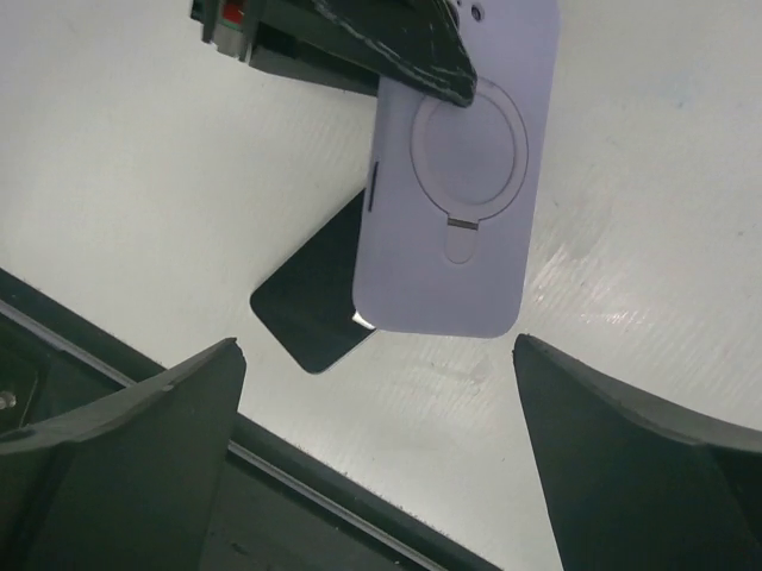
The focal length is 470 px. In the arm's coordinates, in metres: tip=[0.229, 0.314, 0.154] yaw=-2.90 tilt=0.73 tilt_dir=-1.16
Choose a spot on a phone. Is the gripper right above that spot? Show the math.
Phone: at (305, 306)
Where the gripper would land: (393, 319)
Offset right in the image: about -0.069 m
Offset up in the image: about -0.017 m (as if seen from straight overhead; perspective puts the point's pixel above the landing spot)
Image right, in the arm's axes = (cos(yaw), sin(yaw)) = (cos(-2.90), sin(-2.90)) = (-0.971, -0.239)
Image up, in the arm's axes = (-sin(yaw), cos(yaw)) = (0.239, -0.971)
Move = offset right * image right + offset up * image up = -0.069 * (-0.971, -0.239) + (-0.017) * (0.239, -0.971) = (0.063, 0.033) m
Target = tip + move = (0.229, 0.314) + (0.063, 0.033) = (0.292, 0.347) m
Length of the move = sqrt(0.063^2 + 0.033^2) = 0.071 m
Lined up (within 0.02 m)? 0.071 >= 0.02, so no
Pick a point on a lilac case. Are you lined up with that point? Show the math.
Lilac case: at (454, 175)
Where the gripper would land: (393, 319)
Offset right in the image: about 0.023 m
Offset up in the image: about 0.057 m
Image right, in the arm's axes = (cos(yaw), sin(yaw)) = (cos(-2.90), sin(-2.90)) = (-0.971, -0.239)
Image up, in the arm's axes = (-sin(yaw), cos(yaw)) = (0.239, -0.971)
Move = offset right * image right + offset up * image up = 0.023 * (-0.971, -0.239) + 0.057 * (0.239, -0.971) = (-0.009, -0.061) m
Target = tip + move = (0.229, 0.314) + (-0.009, -0.061) = (0.220, 0.253) m
Length of the move = sqrt((-0.009)^2 + (-0.061)^2) = 0.062 m
Lined up (within 0.02 m)? 0.062 >= 0.02, so no
